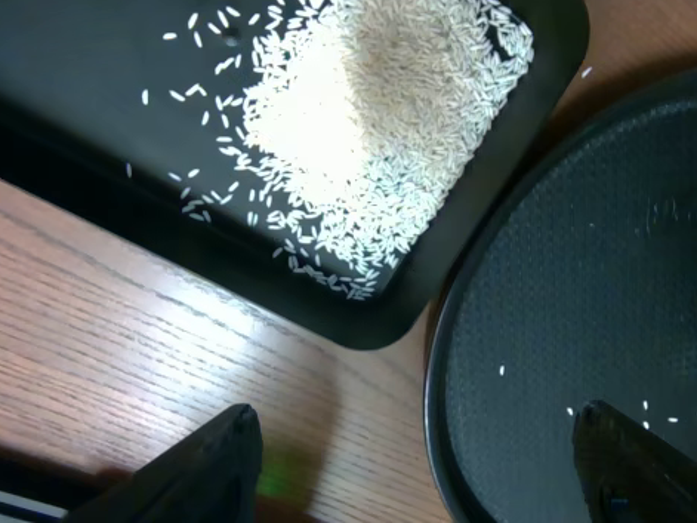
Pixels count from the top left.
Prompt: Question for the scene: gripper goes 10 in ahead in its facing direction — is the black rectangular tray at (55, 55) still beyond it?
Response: no

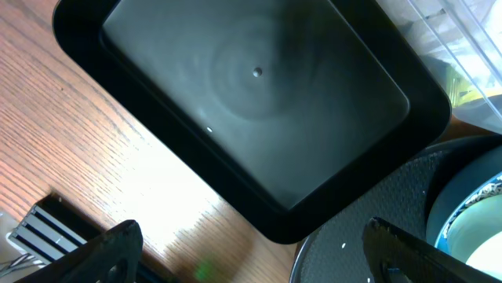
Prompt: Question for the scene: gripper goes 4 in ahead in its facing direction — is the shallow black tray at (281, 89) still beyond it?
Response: yes

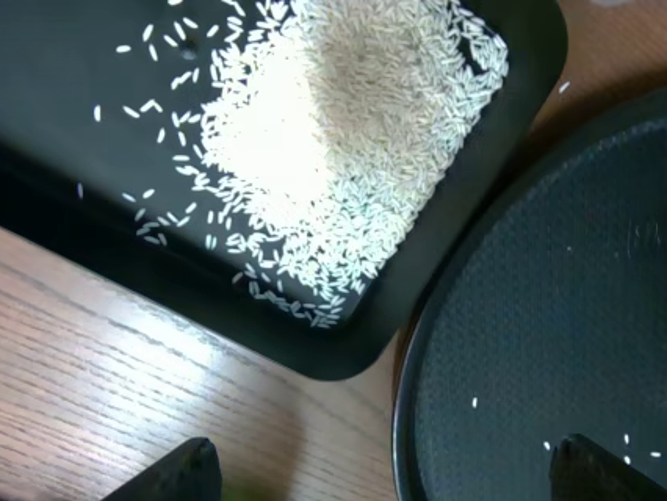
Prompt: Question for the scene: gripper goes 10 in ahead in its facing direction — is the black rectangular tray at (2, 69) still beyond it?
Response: no

